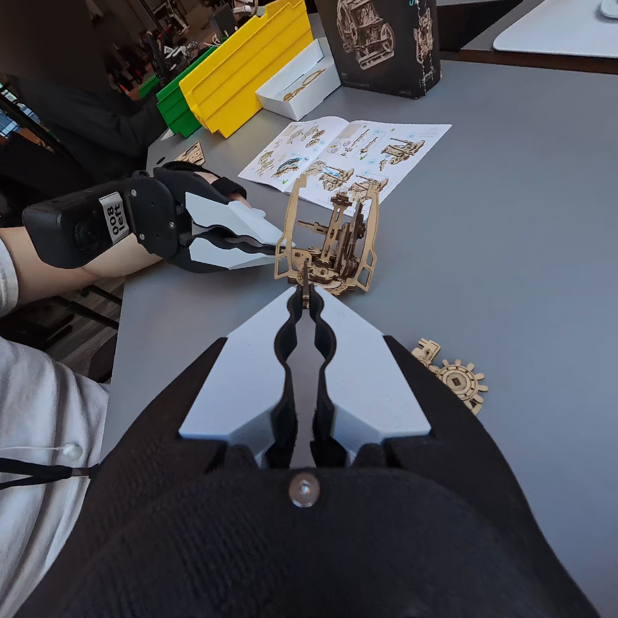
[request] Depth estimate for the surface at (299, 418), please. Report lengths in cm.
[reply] 19.0cm
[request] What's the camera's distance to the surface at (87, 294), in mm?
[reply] 2482mm
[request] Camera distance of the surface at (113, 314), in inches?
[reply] 80.4in
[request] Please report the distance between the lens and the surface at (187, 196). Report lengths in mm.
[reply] 224mm
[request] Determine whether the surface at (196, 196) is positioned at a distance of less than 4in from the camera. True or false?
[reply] false
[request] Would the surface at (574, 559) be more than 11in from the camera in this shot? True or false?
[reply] false
